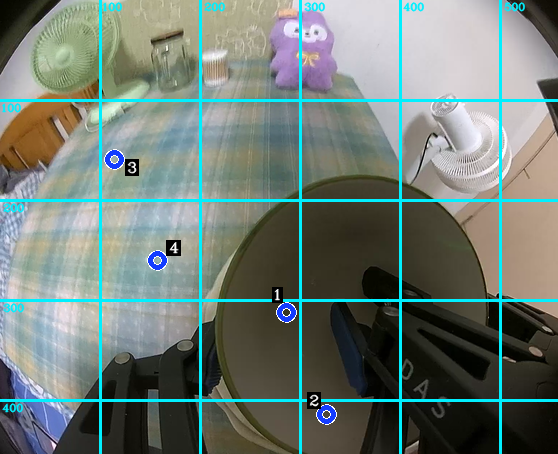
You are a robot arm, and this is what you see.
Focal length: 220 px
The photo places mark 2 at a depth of 2.9 in.
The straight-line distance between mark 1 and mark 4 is 6.6 in.
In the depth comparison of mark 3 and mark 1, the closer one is mark 1.
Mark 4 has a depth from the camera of 8.0 in.
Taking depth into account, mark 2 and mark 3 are 15.9 in apart.
